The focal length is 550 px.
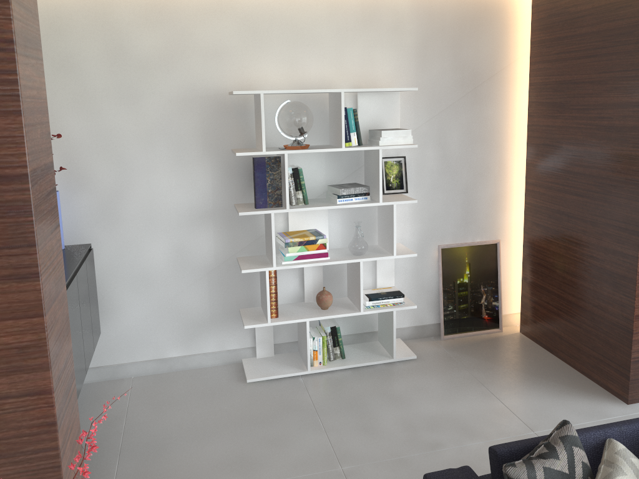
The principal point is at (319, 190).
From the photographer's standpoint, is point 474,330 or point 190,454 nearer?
point 190,454

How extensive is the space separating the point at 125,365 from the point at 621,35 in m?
3.57

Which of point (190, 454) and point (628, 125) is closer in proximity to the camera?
point (190, 454)

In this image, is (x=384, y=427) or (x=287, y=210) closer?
(x=384, y=427)

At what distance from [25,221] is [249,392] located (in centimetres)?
306

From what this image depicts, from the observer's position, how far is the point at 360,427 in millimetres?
2982

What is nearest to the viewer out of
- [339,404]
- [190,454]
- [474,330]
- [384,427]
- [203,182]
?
[190,454]

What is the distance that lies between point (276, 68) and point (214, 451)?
2245 mm

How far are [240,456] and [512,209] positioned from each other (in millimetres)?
2563

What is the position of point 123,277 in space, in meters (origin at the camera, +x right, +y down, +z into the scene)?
(-1.24, 0.55, 3.49)

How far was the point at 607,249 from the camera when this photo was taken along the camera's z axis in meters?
3.22

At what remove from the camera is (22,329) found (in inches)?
22.6

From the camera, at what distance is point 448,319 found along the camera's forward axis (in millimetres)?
4047

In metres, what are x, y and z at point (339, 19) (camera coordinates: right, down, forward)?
(0.13, -1.11, 3.58)

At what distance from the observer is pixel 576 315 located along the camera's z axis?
3.52m

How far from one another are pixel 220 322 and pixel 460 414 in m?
1.61

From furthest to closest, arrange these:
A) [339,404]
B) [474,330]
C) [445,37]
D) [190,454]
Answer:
[474,330] > [445,37] > [339,404] > [190,454]

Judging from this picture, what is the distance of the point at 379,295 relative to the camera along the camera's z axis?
3.69 meters

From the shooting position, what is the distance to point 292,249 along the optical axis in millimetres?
3449

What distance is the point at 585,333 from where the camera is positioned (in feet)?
11.3

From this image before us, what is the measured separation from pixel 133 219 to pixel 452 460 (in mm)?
2270

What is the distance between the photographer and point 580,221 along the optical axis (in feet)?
11.2

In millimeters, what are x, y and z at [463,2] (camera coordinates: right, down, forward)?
(983, -1282, 3766)
